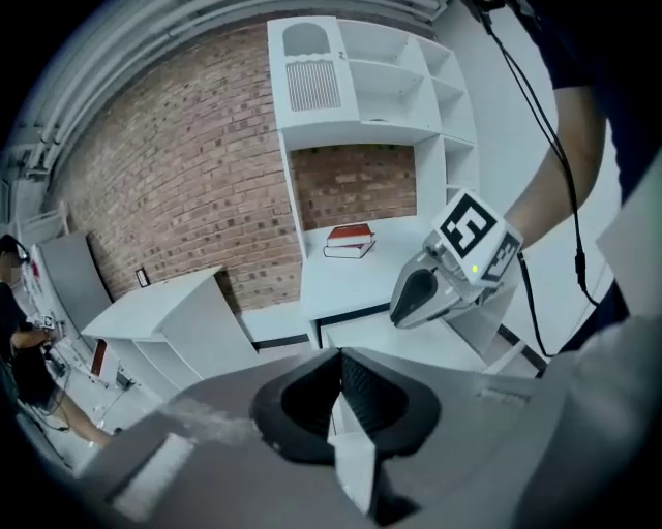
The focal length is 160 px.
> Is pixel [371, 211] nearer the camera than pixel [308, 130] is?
no
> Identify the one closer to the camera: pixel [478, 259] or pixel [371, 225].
pixel [478, 259]
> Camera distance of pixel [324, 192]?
around 821 mm
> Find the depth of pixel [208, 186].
around 679 mm
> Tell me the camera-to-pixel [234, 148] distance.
around 631 mm
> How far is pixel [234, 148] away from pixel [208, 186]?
around 259 mm
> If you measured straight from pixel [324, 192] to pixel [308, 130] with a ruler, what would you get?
around 361 mm
